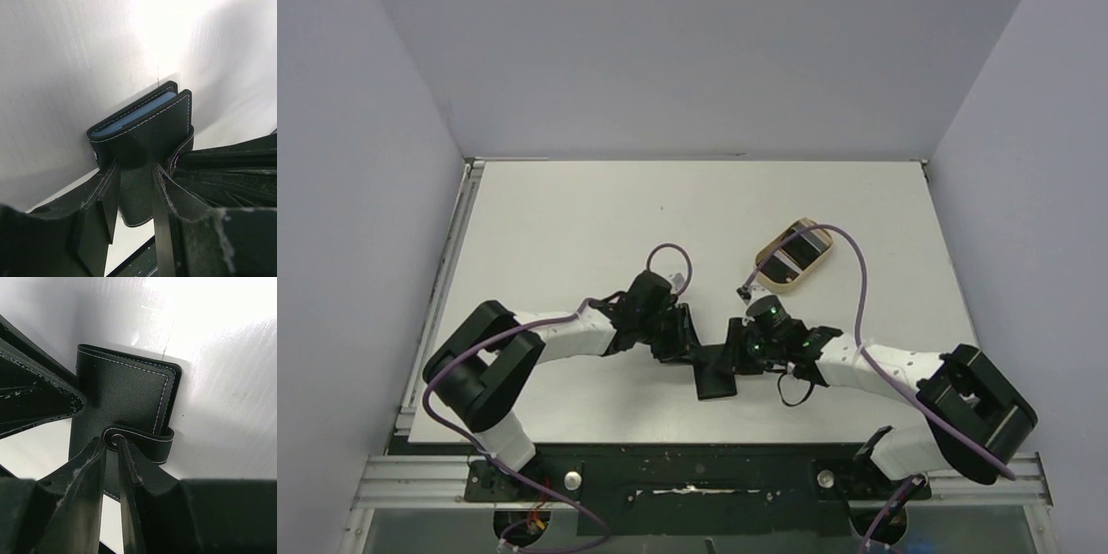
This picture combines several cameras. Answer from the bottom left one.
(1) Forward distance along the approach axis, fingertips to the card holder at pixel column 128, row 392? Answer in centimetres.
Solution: ~2.4 cm.
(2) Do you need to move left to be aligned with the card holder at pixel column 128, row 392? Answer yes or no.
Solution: No.
